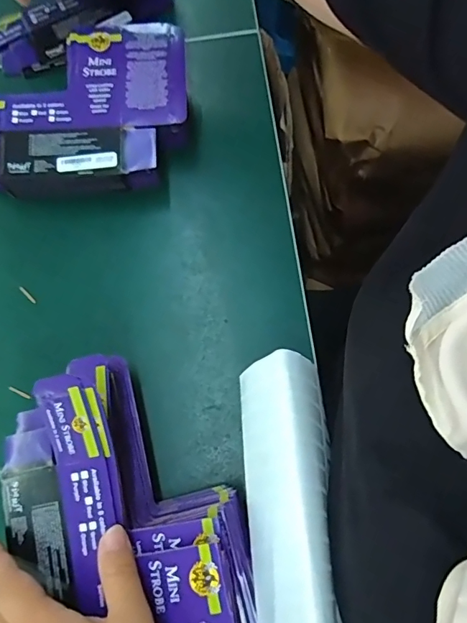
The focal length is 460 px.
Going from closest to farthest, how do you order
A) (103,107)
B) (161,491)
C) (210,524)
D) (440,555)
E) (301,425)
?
(440,555)
(210,524)
(301,425)
(161,491)
(103,107)

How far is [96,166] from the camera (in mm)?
397

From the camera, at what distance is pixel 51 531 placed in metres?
0.286

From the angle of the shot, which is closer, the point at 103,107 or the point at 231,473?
the point at 231,473

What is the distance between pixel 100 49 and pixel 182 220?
16.4 centimetres

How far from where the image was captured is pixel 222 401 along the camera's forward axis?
385 millimetres

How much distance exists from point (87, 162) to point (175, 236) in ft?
0.315

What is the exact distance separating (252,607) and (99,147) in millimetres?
371

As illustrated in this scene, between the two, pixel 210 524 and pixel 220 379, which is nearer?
pixel 210 524

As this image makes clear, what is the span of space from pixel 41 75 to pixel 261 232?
0.278 metres

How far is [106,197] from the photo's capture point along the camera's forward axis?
429 millimetres

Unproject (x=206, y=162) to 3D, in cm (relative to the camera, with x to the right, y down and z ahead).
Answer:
(-2.6, -14.1, 44.4)

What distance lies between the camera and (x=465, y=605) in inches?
7.11

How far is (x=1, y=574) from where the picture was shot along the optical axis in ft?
0.847

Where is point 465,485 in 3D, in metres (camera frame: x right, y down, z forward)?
(0.108, 0.081, 0.208)

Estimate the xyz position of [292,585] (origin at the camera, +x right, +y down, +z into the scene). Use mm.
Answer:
(35, 164, 265)

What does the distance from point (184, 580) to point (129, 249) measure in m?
0.275

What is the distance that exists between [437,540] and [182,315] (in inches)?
10.42

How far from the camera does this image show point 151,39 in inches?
16.42

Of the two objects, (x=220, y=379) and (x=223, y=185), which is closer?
(x=220, y=379)

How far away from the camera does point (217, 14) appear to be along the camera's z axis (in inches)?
19.35

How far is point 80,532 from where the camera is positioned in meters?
0.282

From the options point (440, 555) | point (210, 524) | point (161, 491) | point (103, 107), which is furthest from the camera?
point (103, 107)
